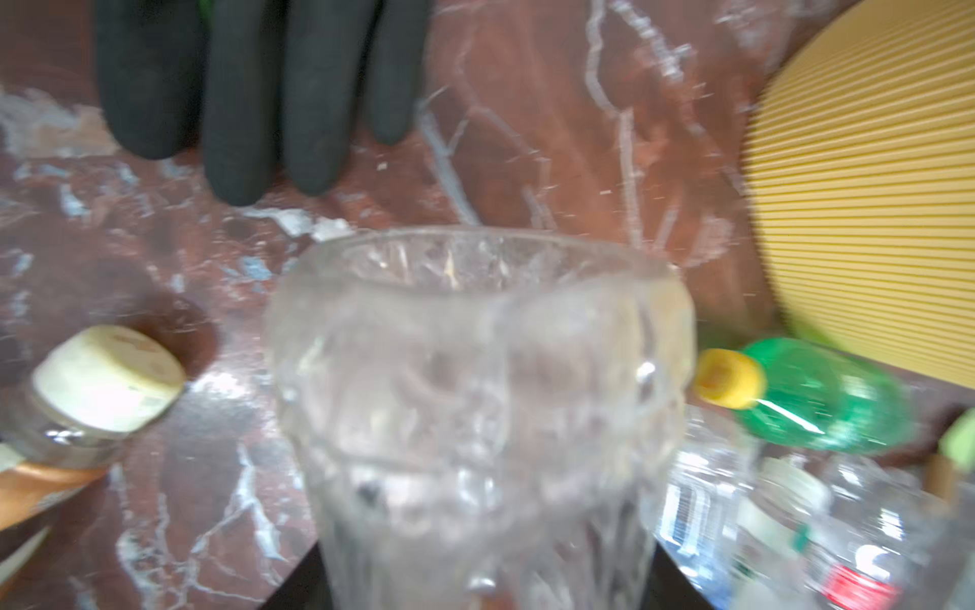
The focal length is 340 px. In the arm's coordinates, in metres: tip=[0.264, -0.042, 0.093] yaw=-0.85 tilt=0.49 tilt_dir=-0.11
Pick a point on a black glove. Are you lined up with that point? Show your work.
Black glove: at (272, 66)
Spot straight below the gripper: (421, 391)
Offset right in the image ≈ -0.051 m
Offset up in the image ≈ 0.122 m
Image right, in the arm's axes = (cos(yaw), sin(yaw)) = (cos(-0.85), sin(-0.85)) = (0.660, -0.751)
Image up, in the arm's axes = (-sin(yaw), cos(yaw)) = (0.751, 0.660)
Move = offset right × image right + offset up × image up = -0.051 × (0.660, -0.751) + 0.122 × (0.751, 0.660) = (0.058, 0.119) m
Goal = tip + move = (0.264, -0.042) + (0.058, 0.119) = (0.322, 0.077) m
Length of the move = √(0.058² + 0.119²) = 0.132 m
Lined up (within 0.02 m)? 0.132 ≥ 0.02, so no
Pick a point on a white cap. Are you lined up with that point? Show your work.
White cap: at (109, 377)
Spot straight below the gripper: (421, 391)
Offset right in the image ≈ -0.100 m
Offset up in the image ≈ 0.028 m
Image right, in the arm's axes = (cos(yaw), sin(yaw)) = (cos(-0.85), sin(-0.85)) = (0.660, -0.751)
Image up, in the arm's axes = (-sin(yaw), cos(yaw)) = (0.751, 0.660)
Move = offset right × image right + offset up × image up = -0.100 × (0.660, -0.751) + 0.028 × (0.751, 0.660) = (-0.045, 0.094) m
Goal = tip + move = (0.264, -0.042) + (-0.045, 0.094) = (0.219, 0.052) m
Length of the move = √((-0.045)² + 0.094²) = 0.104 m
Lined up (within 0.02 m)? 0.104 ≥ 0.02, so no
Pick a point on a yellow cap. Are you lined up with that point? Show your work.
Yellow cap: at (729, 379)
Spot straight below the gripper: (421, 391)
Offset right in the image ≈ 0.159 m
Offset up in the image ≈ -0.001 m
Image right, in the arm's axes = (cos(yaw), sin(yaw)) = (cos(-0.85), sin(-0.85)) = (0.660, -0.751)
Image up, in the arm's axes = (-sin(yaw), cos(yaw)) = (0.751, 0.660)
Move = offset right × image right + offset up × image up = 0.159 × (0.660, -0.751) + (-0.001) × (0.751, 0.660) = (0.104, -0.120) m
Goal = tip + move = (0.264, -0.042) + (0.104, -0.120) = (0.368, -0.162) m
Length of the move = √(0.104² + (-0.120)²) = 0.159 m
Lined up (within 0.02 m)? 0.159 ≥ 0.02, so no
